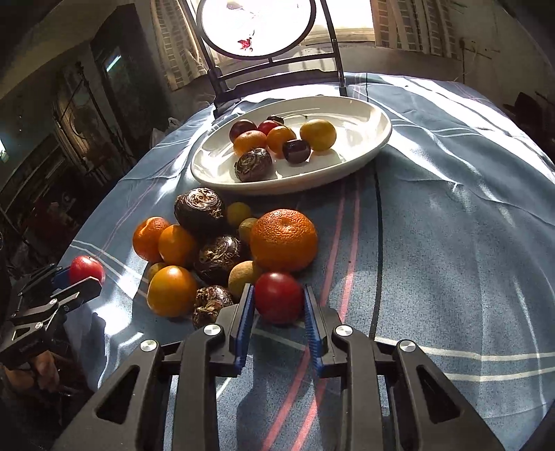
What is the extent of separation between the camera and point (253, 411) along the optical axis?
0.282 ft

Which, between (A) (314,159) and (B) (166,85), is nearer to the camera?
(A) (314,159)

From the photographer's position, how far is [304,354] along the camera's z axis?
0.107 metres

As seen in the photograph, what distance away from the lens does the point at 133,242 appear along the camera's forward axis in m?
0.172

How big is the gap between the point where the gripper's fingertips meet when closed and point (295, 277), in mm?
19

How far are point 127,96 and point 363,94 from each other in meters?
1.780

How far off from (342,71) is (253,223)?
47.0 centimetres

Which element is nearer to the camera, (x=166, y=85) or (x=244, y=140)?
(x=244, y=140)

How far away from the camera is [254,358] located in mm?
112

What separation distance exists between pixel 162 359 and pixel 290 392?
0.069 meters

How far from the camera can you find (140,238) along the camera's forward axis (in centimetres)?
16.8

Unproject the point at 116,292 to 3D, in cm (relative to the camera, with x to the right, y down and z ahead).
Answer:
(-17.7, 6.1, 17.7)

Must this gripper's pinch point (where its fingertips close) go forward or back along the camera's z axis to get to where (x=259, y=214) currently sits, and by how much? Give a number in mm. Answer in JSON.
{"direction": "forward", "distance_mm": 65}

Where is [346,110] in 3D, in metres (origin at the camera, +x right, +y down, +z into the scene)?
(0.102, -0.190, 0.272)

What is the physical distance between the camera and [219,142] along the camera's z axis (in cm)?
29.9

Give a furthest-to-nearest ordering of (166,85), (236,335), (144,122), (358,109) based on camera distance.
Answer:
(144,122), (166,85), (358,109), (236,335)

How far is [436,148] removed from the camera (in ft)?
0.646

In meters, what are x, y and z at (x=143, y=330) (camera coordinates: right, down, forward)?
(-0.113, 0.078, 0.140)

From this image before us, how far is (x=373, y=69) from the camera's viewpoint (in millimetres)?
761

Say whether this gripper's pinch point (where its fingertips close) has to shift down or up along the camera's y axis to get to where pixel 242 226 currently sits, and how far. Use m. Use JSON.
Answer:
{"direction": "up", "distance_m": 0.044}

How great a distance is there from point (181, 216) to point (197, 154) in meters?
0.141

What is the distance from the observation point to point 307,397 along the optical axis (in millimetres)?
88

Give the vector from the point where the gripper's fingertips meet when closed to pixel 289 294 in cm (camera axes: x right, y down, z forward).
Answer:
(0.5, -0.5, -1.8)

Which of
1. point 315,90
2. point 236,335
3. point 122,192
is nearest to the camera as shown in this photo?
point 236,335

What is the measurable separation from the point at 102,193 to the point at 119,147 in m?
1.130

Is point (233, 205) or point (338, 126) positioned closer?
point (233, 205)

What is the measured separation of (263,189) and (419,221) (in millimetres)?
129
